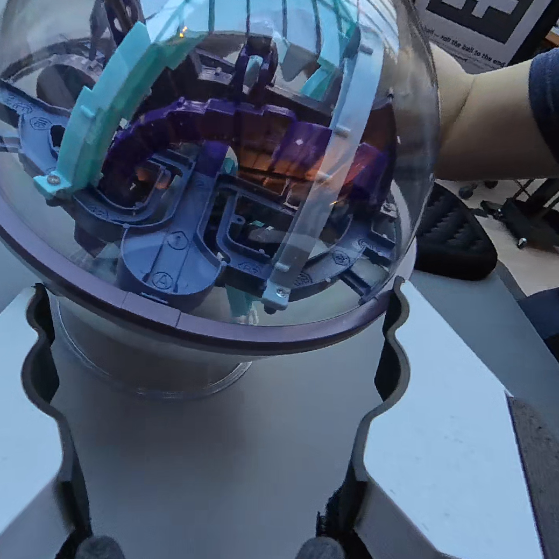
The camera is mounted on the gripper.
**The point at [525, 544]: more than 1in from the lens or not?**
yes

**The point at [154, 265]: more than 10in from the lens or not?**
no

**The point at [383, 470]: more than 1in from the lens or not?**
yes

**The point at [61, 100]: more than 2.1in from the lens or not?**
yes

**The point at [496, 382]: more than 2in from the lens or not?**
yes

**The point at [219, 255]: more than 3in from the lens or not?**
yes

